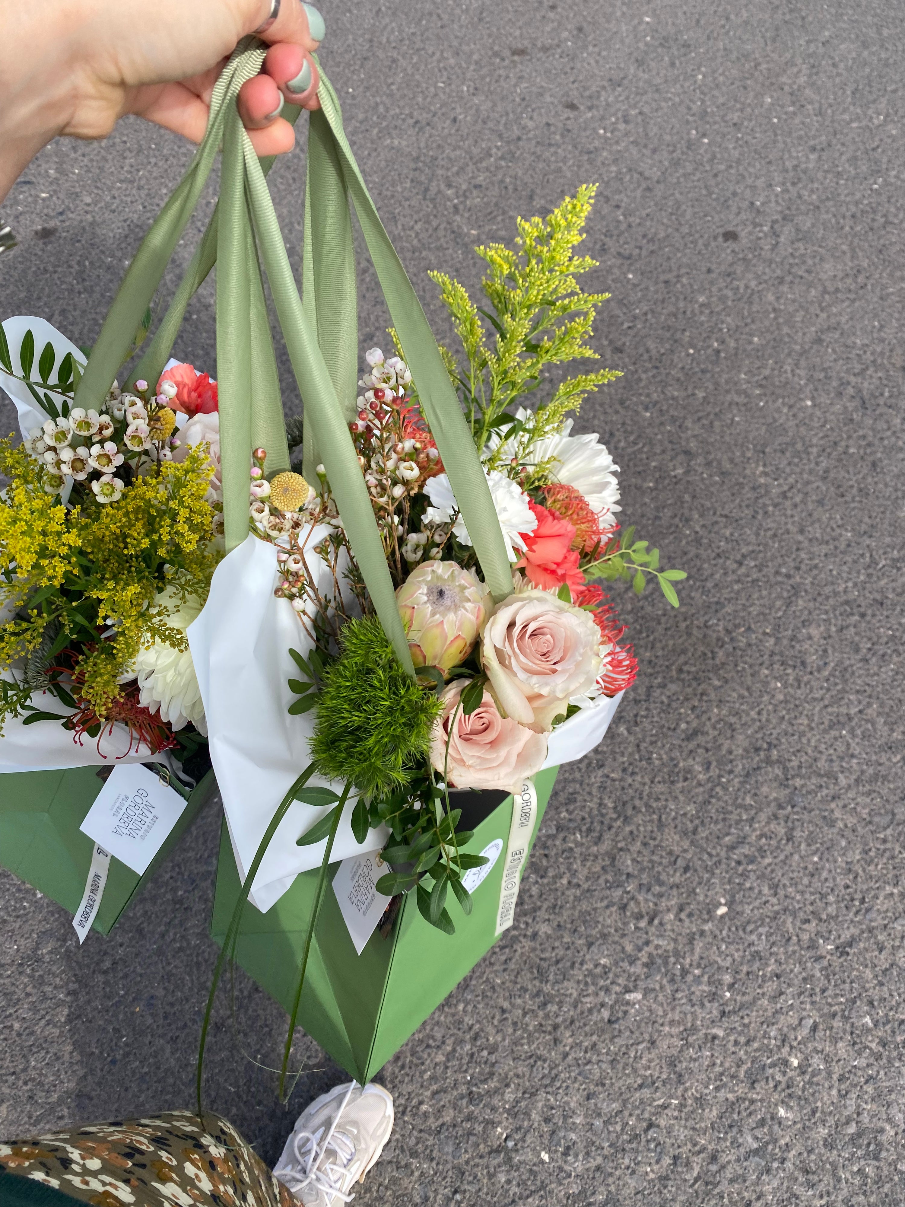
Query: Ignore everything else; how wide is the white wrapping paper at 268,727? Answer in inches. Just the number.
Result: 8.0
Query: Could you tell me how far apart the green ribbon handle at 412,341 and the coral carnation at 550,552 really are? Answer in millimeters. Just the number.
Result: 136
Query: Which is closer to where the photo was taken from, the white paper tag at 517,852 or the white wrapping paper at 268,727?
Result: white wrapping paper
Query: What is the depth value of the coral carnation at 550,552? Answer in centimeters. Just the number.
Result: 54.1
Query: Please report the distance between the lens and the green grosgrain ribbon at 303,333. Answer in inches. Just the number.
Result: 18.0
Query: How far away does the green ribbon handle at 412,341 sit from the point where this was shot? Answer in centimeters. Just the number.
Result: 47.1
